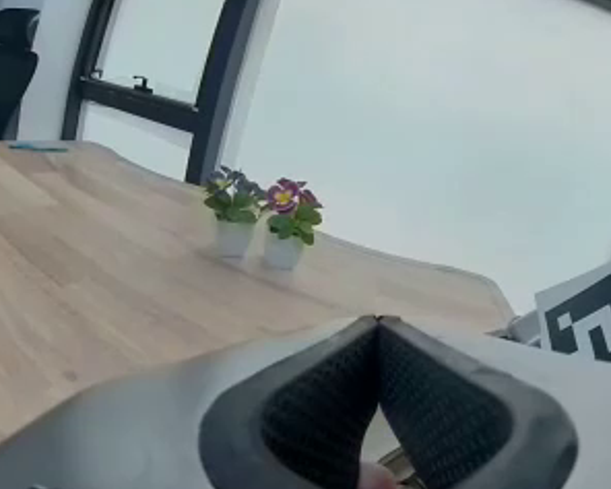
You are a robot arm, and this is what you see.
Q1. How far away from the viewer does the surface at x=529, y=182 sit?
A1. around 86 centimetres

Q2. How far away from the viewer does the surface at x=347, y=145 sit?
A2. around 104 centimetres

Q3. How far away from the viewer does the surface at x=473, y=337 sit?
A3. around 9 centimetres

Q4. How far away from the viewer does the surface at x=318, y=149 sit?
A4. around 108 centimetres

Q5. How far away from the viewer does the surface at x=519, y=60 sit?
A5. around 75 centimetres

Q6. How far away from the viewer does the surface at x=331, y=27 sit?
A6. around 93 centimetres

Q7. Distance of the surface at x=382, y=122 relative to the surface at x=473, y=337?
A7. around 101 centimetres

Q8. At what distance from the camera does the surface at x=382, y=122 appear?
A8. around 97 centimetres

